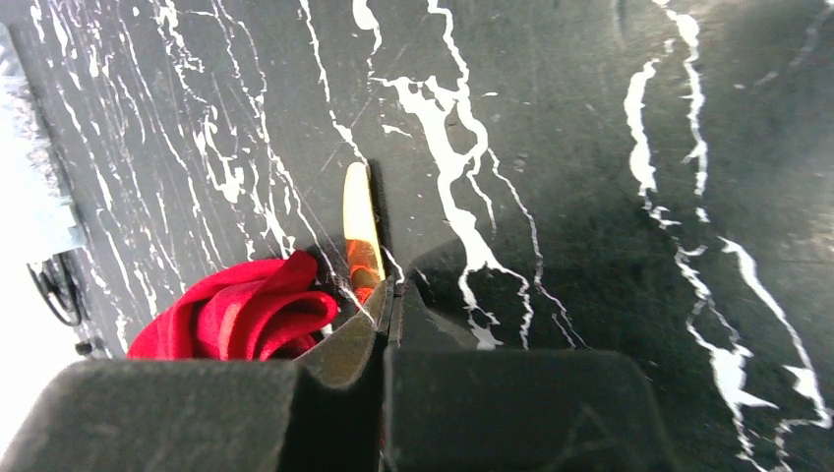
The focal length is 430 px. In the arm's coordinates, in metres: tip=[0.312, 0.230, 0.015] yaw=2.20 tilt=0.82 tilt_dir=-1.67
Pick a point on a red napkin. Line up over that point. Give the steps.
Red napkin: pixel (247, 315)
Where the gripper would land: (405, 284)
Offset right in the picture ≈ -0.043 m
Offset up in the picture ≈ -0.010 m
Picture right, in the arm's axes = (cos(yaw), sin(yaw)) = (cos(2.20), sin(2.20)) = (-0.589, 0.808)
Picture up, in the arm's axes = (-sin(yaw), cos(yaw)) = (-0.808, -0.589)
Move = offset right × picture right + offset up × picture up = -0.043 × (-0.589, 0.808) + (-0.010) × (-0.808, -0.589) = (0.033, -0.029) m
Goal = tip + move = (0.312, 0.230) + (0.033, -0.029) = (0.345, 0.201) m
Length of the move = √(0.033² + (-0.029)²) = 0.044 m
Already lined up (within 0.02 m)? 0.044 ≥ 0.02, so no
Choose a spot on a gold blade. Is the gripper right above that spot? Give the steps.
Gold blade: pixel (366, 269)
Where the gripper would land: (405, 284)
Offset right in the picture ≈ -0.017 m
Offset up in the picture ≈ 0.002 m
Picture right, in the arm's axes = (cos(yaw), sin(yaw)) = (cos(2.20), sin(2.20)) = (-0.589, 0.808)
Picture up, in the arm's axes = (-sin(yaw), cos(yaw)) = (-0.808, -0.589)
Move = offset right × picture right + offset up × picture up = -0.017 × (-0.589, 0.808) + 0.002 × (-0.808, -0.589) = (0.008, -0.015) m
Goal = tip + move = (0.312, 0.230) + (0.008, -0.015) = (0.320, 0.215) m
Length of the move = √(0.008² + (-0.015)²) = 0.017 m
Lined up (within 0.02 m)? 0.017 < 0.02, so yes
